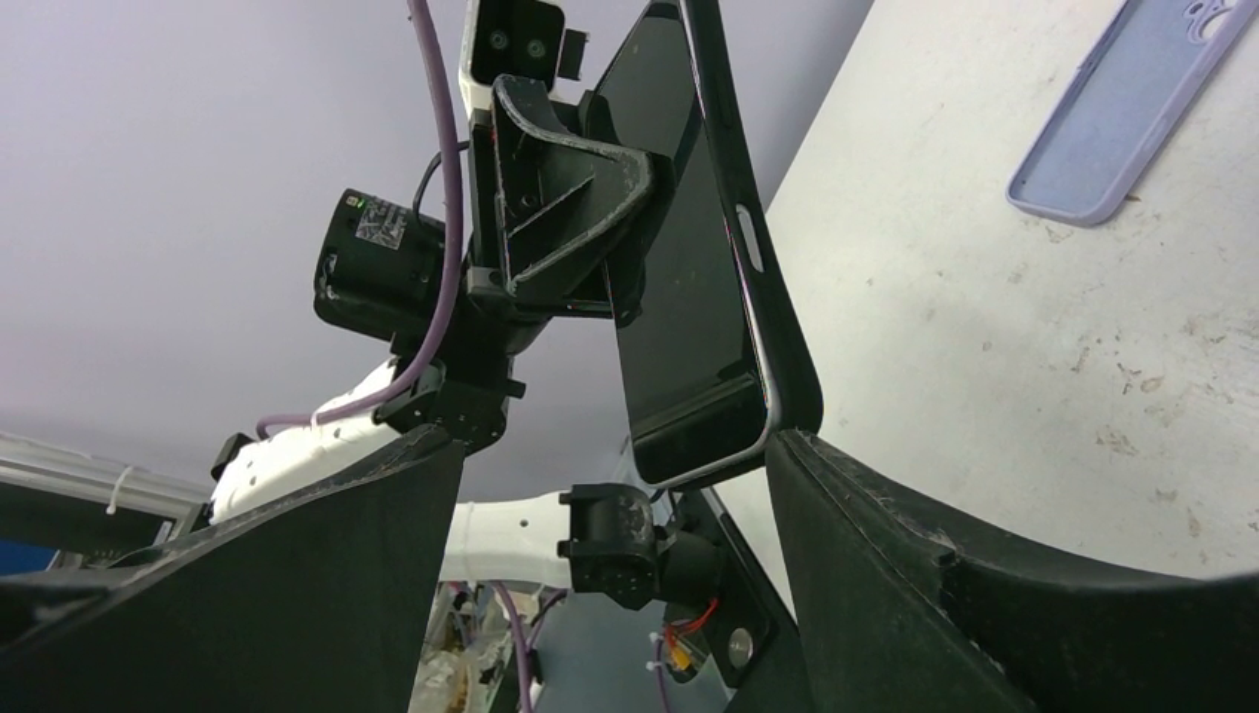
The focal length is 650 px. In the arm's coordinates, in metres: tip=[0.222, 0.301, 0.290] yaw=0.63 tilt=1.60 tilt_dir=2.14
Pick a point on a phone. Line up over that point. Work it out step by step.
Phone: at (719, 378)
Going straight down, the gripper lands at: (737, 474)
Gap right in the picture ≈ 0.008 m (measured in the arm's xy plane; from this camera angle, the point appears left of the landing spot)
Gap up in the picture ≈ 0.024 m
Picture right, in the arm's axes = (cos(yaw), sin(yaw)) = (cos(0.63), sin(0.63)) = (0.808, 0.589)
Picture up, in the arm's axes = (-sin(yaw), cos(yaw)) = (-0.589, 0.808)
Move = gap right × picture right + gap up × picture up = 0.008 × (0.808, 0.589) + 0.024 × (-0.589, 0.808) = (-0.008, 0.024) m
New position = tip + move = (0.222, 0.301) + (-0.008, 0.024) = (0.214, 0.325) m
Length of the move = √((-0.008)² + 0.024²) = 0.025 m
Lined up already (within 0.02 m)? 0.025 ≥ 0.02, so no
